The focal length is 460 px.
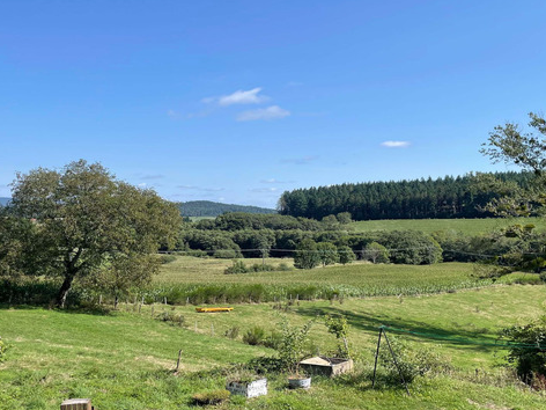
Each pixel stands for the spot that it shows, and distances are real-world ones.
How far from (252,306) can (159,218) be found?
13159 mm

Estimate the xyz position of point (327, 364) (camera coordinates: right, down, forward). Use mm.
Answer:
(1727, 5128, 15011)

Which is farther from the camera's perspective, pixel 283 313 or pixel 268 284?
pixel 268 284

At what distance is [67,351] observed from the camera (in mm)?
17804

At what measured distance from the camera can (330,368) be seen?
14.7m

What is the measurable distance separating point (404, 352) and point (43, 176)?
27.9 metres

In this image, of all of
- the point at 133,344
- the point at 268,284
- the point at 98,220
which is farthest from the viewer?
the point at 268,284

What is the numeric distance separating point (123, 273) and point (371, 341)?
1738 cm

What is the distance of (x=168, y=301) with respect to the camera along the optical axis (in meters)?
41.0

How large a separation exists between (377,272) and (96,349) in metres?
56.1

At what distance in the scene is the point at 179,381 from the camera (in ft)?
44.6

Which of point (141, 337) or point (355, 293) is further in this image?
point (355, 293)

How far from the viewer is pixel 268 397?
12067 millimetres

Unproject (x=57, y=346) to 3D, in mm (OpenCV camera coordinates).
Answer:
(-9147, 6008, 18672)

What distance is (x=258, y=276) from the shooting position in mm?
70519

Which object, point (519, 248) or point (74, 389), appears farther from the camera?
point (519, 248)

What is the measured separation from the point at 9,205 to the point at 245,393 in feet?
92.9

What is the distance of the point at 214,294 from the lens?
4197cm

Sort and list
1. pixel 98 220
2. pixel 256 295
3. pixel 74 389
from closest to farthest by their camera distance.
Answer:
pixel 74 389 < pixel 98 220 < pixel 256 295

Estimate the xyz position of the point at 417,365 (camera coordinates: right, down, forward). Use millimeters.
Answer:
(4146, 4665, 13795)

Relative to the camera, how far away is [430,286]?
57.7 metres

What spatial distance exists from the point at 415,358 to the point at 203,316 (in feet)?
75.2

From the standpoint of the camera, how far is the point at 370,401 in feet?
40.2
